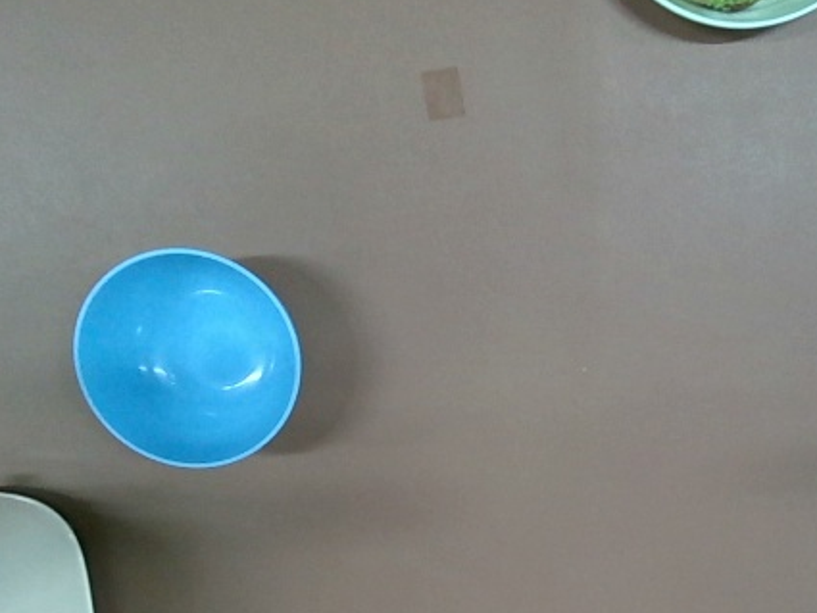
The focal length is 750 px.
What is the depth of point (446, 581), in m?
0.547
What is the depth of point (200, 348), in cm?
49.0
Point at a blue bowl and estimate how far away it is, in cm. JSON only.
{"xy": [185, 346], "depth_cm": 48.9}
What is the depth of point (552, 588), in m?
0.553
